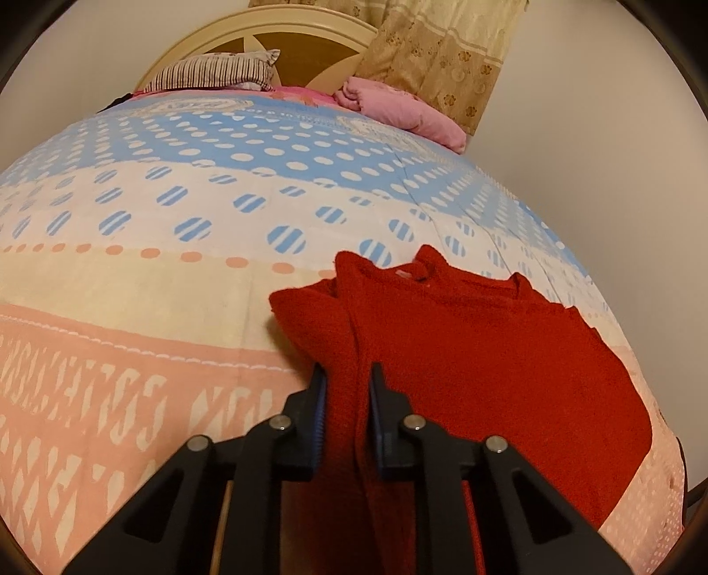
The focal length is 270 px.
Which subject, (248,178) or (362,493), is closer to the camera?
(362,493)

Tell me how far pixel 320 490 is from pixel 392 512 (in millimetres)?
27

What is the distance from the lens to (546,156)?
4.130 ft

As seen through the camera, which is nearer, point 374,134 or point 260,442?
point 260,442

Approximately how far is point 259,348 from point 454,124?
1293mm

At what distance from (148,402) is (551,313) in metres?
0.355

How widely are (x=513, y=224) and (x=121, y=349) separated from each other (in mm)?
617

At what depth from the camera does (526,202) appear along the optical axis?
1.492m

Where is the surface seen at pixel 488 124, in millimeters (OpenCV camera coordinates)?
(952, -1189, 1330)

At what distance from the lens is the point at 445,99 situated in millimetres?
1156

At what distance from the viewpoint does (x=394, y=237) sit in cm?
24.3

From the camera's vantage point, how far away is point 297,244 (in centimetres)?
19.4

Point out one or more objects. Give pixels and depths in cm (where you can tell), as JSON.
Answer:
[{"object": "headboard", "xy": [309, 40]}, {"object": "collar", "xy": [416, 272], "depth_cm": 20.1}, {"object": "patterned curtain", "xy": [442, 48]}, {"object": "long ridge", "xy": [309, 319], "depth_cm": 12.2}, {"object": "striped pillow", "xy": [212, 73]}, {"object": "bedspread", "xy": [176, 283], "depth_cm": 14.0}]

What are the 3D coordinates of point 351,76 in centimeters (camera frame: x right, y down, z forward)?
(2.9, -117.1, 103.8)

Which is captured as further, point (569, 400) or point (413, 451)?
point (569, 400)

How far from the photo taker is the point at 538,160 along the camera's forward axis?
1.328 m

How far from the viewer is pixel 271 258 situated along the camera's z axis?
0.177m

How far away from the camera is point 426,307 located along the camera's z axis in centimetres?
17.7
